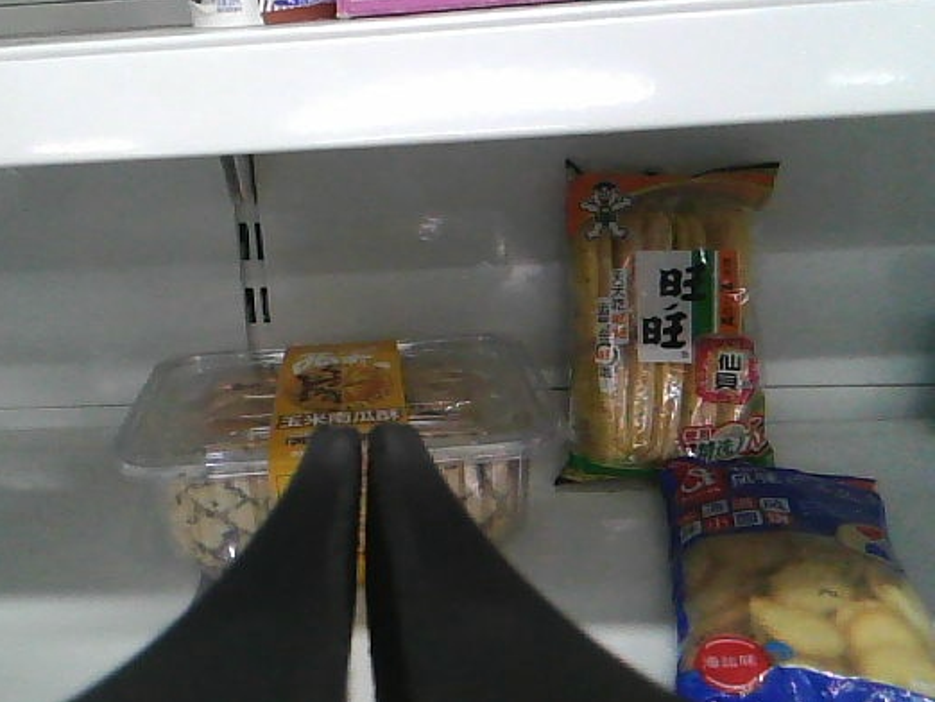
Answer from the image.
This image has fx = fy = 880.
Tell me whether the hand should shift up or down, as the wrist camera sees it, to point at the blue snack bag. Down
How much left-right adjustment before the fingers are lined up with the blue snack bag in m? 0.193 meters right
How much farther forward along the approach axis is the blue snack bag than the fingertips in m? 0.196 meters
